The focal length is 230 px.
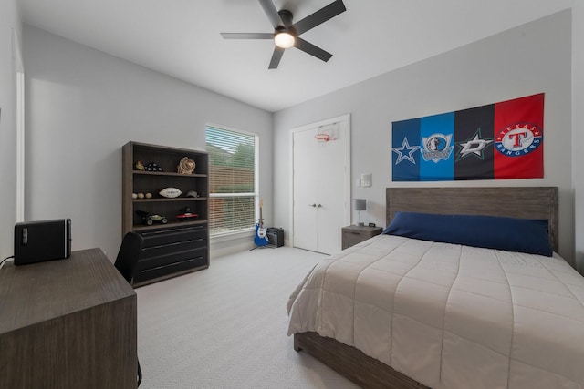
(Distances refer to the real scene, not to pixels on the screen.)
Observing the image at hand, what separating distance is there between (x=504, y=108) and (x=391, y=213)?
1.67 metres

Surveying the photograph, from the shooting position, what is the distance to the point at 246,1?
2.03 m

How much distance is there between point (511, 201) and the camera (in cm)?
237

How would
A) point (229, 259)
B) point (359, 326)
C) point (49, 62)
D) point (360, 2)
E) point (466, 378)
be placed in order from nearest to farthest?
point (466, 378), point (359, 326), point (360, 2), point (49, 62), point (229, 259)

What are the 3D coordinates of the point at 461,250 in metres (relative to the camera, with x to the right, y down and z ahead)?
(1.53, 0.51, 2.04)

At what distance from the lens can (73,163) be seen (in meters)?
2.57

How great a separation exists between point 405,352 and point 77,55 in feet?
13.6

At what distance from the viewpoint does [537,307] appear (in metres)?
1.06

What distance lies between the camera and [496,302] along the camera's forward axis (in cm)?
110

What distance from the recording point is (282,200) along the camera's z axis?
15.6 ft

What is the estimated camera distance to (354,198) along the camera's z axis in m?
3.68

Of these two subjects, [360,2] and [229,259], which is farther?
[229,259]

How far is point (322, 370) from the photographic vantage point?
1511mm

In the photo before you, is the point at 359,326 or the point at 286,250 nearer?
the point at 359,326

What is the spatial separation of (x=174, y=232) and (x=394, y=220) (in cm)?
286

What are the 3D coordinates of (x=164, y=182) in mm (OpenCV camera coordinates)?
(-1867, -174, 3322)

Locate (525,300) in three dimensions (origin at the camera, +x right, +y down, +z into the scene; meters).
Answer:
(1.16, 0.52, 1.12)

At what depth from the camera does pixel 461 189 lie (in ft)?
8.71

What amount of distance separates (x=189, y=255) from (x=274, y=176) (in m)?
2.40

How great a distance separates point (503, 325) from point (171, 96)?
4143mm

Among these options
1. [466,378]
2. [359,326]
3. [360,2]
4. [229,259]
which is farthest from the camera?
[229,259]

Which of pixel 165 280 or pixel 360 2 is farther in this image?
pixel 165 280

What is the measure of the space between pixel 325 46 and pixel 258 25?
2.59ft
